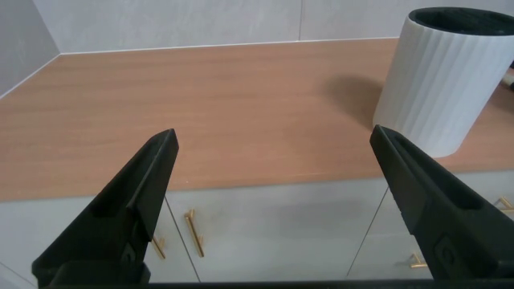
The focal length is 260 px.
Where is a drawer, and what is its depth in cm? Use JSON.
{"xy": [283, 232], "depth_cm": 53.2}
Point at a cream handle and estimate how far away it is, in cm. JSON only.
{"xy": [189, 215], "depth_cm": 44.3}
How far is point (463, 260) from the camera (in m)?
0.069
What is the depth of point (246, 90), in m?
0.599
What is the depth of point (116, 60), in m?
0.744
